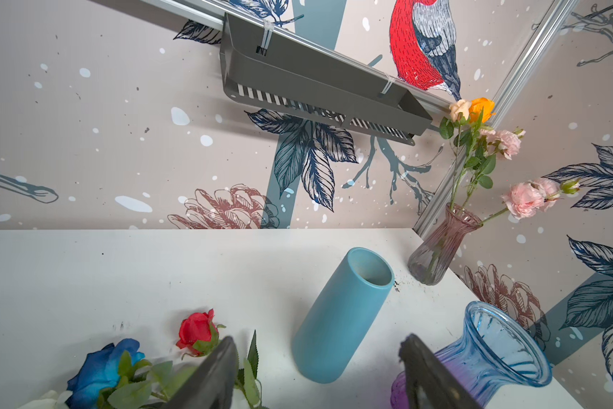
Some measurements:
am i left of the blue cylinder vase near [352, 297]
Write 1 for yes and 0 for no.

1

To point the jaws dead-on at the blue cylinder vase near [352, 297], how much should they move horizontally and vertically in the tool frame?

right 1.8 in, down 5.8 in

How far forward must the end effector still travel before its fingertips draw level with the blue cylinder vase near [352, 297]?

6.6 in

